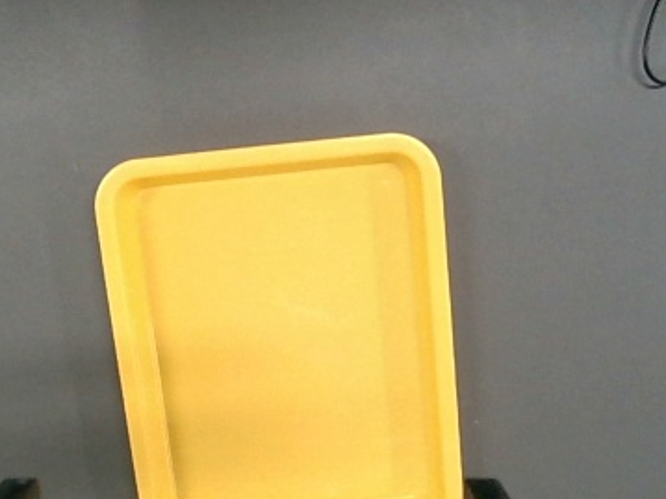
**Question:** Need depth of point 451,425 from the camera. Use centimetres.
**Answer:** 58.4 cm, roughly.

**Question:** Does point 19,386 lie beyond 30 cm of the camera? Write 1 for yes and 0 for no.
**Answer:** 1

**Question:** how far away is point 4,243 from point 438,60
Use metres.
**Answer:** Somewhere around 0.381 m.

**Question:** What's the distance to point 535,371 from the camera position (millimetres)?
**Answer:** 605 mm from the camera.

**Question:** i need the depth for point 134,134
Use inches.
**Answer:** It's about 22.2 in away.

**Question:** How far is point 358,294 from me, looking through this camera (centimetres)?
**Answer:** Its depth is about 58.7 cm.

